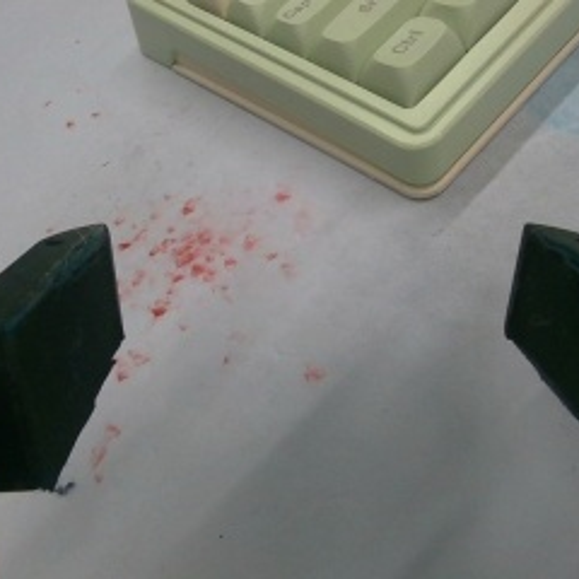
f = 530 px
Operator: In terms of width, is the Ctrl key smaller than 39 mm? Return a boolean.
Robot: true
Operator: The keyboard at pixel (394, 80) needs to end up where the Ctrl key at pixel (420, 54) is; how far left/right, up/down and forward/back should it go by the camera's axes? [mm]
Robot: right: 6 mm / up: 6 mm / back: 2 mm
